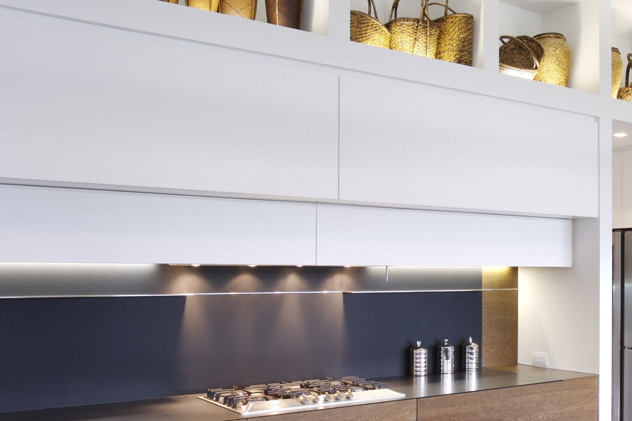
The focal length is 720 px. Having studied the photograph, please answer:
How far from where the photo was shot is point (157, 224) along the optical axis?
281 centimetres

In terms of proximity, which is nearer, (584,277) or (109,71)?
(109,71)

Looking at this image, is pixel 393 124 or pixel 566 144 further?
pixel 566 144

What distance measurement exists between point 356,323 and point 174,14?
5.76 ft

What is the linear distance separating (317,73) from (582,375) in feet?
7.07

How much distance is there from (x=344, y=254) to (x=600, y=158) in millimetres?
1713

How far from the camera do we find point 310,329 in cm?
355

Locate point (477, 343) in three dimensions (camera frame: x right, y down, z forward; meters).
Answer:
(0.95, 0.78, 4.09)

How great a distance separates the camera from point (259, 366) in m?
3.40

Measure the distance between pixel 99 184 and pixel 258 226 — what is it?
0.65m

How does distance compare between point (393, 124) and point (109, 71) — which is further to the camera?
point (393, 124)

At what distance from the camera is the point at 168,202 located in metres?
2.83

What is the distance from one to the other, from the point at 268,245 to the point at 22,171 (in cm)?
95

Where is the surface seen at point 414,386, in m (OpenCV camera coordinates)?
(0.48, 0.86, 3.42)

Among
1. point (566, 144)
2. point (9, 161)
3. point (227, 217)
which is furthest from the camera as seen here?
point (566, 144)

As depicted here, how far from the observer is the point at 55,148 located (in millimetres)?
2534

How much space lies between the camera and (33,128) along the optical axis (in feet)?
8.22

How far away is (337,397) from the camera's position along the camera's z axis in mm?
3058

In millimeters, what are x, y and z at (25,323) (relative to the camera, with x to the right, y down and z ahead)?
(-1111, 445, 2910)

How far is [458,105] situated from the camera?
3413 millimetres

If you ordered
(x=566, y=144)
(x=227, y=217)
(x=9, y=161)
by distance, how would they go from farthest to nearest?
(x=566, y=144) > (x=227, y=217) > (x=9, y=161)

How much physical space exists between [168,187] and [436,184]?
1.24 m

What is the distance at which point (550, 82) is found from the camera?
12.9ft
